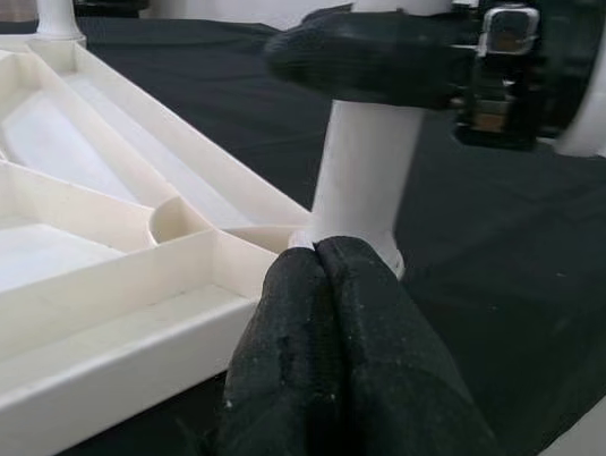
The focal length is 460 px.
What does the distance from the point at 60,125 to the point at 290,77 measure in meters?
0.267

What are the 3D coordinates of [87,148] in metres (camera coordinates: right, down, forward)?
(-0.155, -0.057, 0.325)

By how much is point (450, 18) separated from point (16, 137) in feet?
1.010

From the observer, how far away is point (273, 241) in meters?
0.217

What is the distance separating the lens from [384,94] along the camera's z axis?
0.157 metres

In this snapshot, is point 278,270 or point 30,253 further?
point 30,253

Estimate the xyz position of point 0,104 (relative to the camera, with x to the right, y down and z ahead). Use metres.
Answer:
(-0.246, -0.100, 0.363)

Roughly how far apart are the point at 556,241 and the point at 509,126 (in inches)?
8.99

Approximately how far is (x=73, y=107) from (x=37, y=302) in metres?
0.243

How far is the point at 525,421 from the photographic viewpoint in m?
0.212

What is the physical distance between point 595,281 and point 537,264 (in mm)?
36

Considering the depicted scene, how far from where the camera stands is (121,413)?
150 millimetres

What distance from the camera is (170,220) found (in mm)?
230

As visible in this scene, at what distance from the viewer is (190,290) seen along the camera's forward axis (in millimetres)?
208

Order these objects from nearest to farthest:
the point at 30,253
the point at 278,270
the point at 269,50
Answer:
the point at 278,270 < the point at 269,50 < the point at 30,253

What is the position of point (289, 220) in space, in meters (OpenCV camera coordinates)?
(-0.007, -0.004, 0.239)

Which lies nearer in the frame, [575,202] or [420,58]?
[420,58]

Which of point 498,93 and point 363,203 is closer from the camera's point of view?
point 498,93

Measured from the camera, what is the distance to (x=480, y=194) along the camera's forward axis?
387mm

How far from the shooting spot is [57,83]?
0.387 m

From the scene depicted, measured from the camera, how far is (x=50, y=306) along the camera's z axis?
17.1 centimetres

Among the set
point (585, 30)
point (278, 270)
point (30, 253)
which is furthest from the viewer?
point (30, 253)

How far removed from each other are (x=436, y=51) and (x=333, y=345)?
4.48 inches
